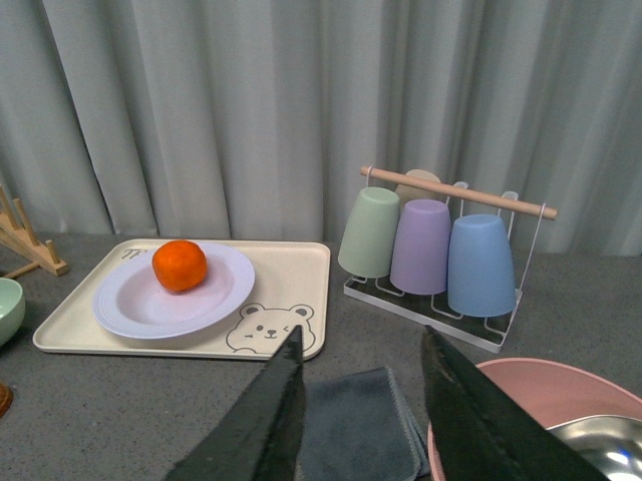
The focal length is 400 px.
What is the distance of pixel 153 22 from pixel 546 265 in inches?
28.25

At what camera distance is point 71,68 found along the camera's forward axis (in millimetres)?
587

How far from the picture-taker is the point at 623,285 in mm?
624

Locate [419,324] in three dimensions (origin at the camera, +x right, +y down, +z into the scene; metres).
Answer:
(0.135, 0.108, 0.548)

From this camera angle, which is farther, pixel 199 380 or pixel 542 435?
pixel 199 380

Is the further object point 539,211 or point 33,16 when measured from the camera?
point 33,16

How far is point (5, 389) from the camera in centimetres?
44.8

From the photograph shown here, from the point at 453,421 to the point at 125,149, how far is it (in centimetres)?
72.0

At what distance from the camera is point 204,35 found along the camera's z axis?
0.59m

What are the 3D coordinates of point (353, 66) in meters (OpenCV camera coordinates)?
(0.048, -0.270, 0.599)

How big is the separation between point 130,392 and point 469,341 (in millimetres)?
417

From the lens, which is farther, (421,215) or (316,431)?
(421,215)

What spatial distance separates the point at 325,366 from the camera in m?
0.48

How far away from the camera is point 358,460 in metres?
0.37

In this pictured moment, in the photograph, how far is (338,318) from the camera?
0.56 metres

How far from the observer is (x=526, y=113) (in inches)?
24.12

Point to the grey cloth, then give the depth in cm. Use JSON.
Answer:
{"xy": [356, 421], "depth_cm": 40.6}

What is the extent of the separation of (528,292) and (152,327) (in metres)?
0.54
